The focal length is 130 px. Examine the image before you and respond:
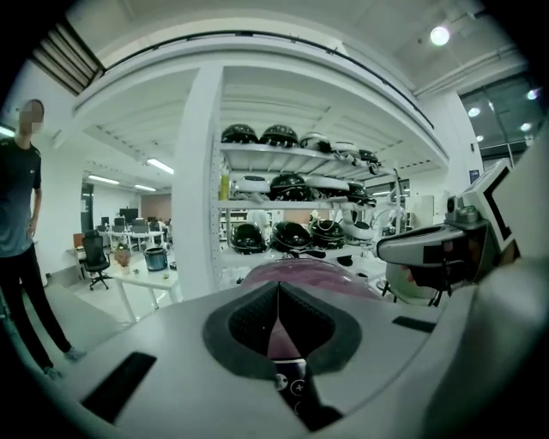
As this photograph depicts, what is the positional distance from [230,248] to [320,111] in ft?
7.318

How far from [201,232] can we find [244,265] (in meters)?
0.407

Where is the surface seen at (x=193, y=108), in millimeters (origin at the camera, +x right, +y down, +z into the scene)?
(-580, -762, 649)

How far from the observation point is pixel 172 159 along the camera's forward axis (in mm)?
2694

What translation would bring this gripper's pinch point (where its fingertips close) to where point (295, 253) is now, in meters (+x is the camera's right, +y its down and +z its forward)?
(0.141, 0.230, 0.877)

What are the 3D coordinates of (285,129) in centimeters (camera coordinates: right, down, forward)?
(6.6, -66.1, 86.8)

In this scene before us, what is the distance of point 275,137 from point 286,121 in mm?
1457

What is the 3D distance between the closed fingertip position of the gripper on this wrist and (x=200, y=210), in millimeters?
769

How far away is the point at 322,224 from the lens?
117.6 centimetres

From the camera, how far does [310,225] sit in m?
1.342

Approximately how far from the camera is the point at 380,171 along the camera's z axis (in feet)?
3.670

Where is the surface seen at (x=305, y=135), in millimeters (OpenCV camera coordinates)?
(264, -736, 1041)

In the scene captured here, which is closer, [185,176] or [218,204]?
[185,176]

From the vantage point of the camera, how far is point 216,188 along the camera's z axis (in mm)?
828

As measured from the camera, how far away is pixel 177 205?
26.65 inches

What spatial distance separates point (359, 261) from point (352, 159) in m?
1.369

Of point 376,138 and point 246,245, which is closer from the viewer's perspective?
point 246,245

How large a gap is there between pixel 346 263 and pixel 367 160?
1094 millimetres

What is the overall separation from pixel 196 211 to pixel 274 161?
0.831m

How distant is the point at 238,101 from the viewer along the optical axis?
4.549 ft

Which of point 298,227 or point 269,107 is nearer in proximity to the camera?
point 298,227

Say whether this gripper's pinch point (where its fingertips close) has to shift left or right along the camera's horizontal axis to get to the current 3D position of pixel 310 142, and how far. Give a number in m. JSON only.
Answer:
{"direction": "right", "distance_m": 0.282}

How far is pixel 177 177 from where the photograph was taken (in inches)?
26.32

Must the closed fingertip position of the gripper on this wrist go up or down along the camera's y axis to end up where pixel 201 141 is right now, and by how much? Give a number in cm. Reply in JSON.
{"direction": "up", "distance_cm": 53.4}

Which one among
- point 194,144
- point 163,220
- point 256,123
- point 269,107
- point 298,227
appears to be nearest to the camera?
point 194,144

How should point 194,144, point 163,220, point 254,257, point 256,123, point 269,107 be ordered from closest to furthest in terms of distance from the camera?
1. point 194,144
2. point 254,257
3. point 269,107
4. point 256,123
5. point 163,220

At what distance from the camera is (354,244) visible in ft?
3.867
